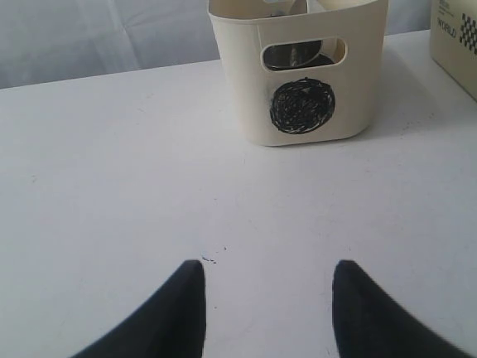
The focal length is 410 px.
In the direction the gripper is pointing, how far off is the circle bin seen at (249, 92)?
A) 28.3cm B) 8.0cm C) 15.0cm
A
In the wrist camera image, what side-to-side and up-down translation aligns the tool tip with the circle bin?
Left by 1.5cm, up by 1.6cm.
